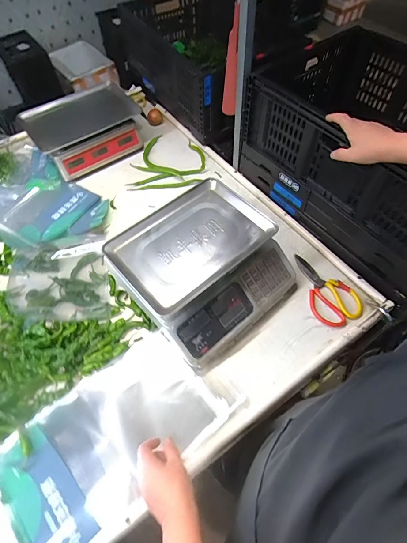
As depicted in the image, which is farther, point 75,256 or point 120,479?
point 75,256

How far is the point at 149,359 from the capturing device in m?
0.69

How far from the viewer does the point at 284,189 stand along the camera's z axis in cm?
86.8

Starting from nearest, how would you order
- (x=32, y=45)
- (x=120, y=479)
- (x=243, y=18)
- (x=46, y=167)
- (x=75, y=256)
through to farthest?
1. (x=120, y=479)
2. (x=243, y=18)
3. (x=75, y=256)
4. (x=46, y=167)
5. (x=32, y=45)

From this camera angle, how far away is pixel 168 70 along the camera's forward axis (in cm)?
105.7

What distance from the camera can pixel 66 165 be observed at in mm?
977

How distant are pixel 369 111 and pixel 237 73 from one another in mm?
533

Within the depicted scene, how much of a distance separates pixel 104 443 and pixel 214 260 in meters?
0.43

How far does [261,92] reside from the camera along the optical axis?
73.8cm

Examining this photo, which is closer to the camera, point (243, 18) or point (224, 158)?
point (243, 18)

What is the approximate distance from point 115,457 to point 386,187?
29.11 inches

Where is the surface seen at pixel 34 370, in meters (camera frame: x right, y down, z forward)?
(-0.345, 0.203, 0.639)

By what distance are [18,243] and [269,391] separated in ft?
2.47

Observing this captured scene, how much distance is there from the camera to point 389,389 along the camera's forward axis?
24.8 centimetres

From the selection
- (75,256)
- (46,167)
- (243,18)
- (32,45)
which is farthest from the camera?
(32,45)

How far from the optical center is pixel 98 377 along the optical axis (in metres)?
0.66

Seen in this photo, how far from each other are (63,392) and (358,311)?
678mm

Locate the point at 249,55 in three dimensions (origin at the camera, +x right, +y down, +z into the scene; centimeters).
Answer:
(10.7, -50.0, 72.4)

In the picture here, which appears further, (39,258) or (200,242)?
(39,258)

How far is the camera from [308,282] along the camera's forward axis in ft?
2.56

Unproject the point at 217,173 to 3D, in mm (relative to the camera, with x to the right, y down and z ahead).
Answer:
(47, -319, 1021)

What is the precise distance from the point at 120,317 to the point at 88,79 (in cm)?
232.5

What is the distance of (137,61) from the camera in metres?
1.28
